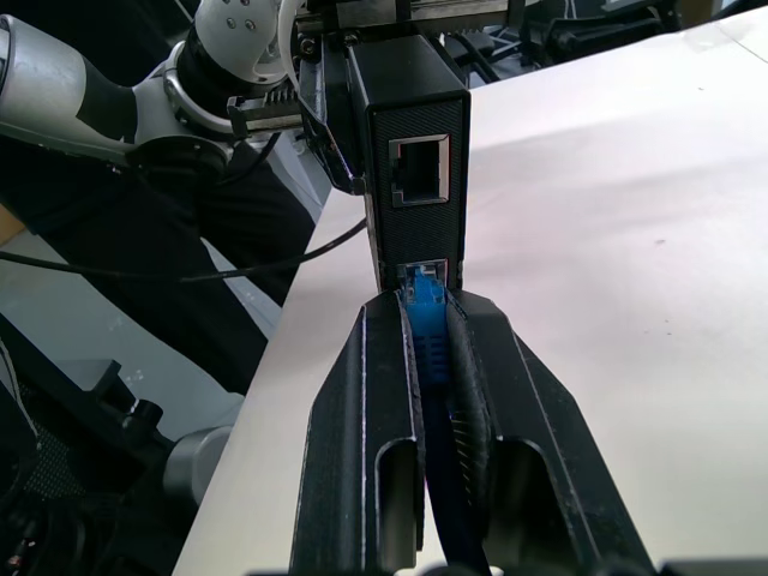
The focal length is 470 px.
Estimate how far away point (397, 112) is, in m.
0.088
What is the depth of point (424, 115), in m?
0.089
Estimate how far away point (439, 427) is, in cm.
7.5
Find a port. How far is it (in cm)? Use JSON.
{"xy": [420, 161], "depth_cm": 9.6}
